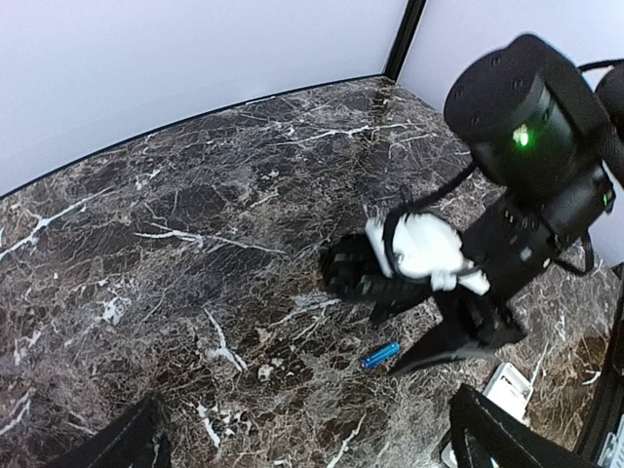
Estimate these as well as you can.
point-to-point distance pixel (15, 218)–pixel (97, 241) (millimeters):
141
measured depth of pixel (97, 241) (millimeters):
327
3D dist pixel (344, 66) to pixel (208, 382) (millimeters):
663
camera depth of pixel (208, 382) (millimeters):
265
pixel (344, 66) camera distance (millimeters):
667
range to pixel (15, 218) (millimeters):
317
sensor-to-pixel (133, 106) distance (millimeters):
426
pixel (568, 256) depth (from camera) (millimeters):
456
